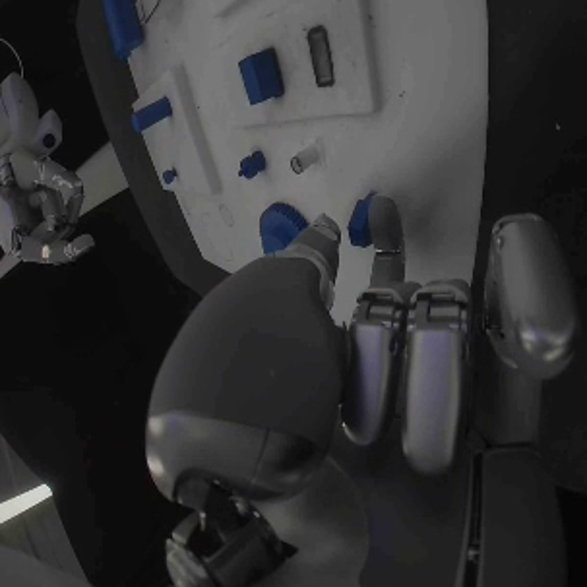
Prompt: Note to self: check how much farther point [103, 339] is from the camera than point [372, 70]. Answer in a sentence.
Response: The gap is 53.1 inches.

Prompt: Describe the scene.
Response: A metallic robot hand reaches over a pale tabletop holding several blue parts, a small whitish cylinder and some light boards. Another robot hand is visible at the left edge. The surroundings are dark, with a bright strip of light at the lower left.

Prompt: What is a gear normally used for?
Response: It passes rotation and force from one machine part to another.

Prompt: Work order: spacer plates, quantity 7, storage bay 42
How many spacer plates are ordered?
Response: 7 spacer plates

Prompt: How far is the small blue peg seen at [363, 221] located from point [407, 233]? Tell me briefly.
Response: approx 1.2 inches

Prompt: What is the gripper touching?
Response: It appears to have a blue part between its thumb and index finger, though actual contact is hard to confirm.

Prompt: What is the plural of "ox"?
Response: Oxen

